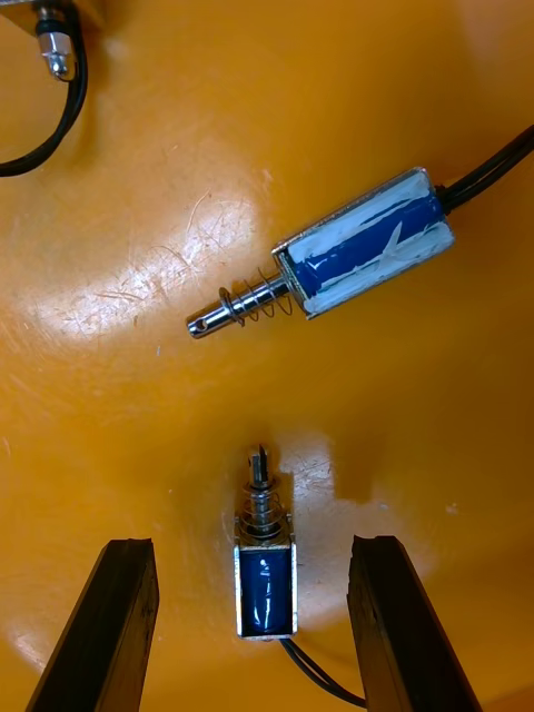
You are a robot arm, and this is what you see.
In this photo, does the point at (20, 248) lie less than 0.051 meters from the point the shot was taken from? Write 1 for yes and 0 for no.
=> 0
Out of the point at (99, 522) and the point at (65, 187), which one is the farther away?
=> the point at (99, 522)
Can you estimate how far the point at (164, 208) is from the point at (238, 312) in metres?
=> roughly 0.03 meters
What's the distance from my viewpoint to the point at (238, 312) in metres?
=> roughly 0.09 meters
What distance is the point at (164, 208) from the camera at in metres?
=> roughly 0.09 meters
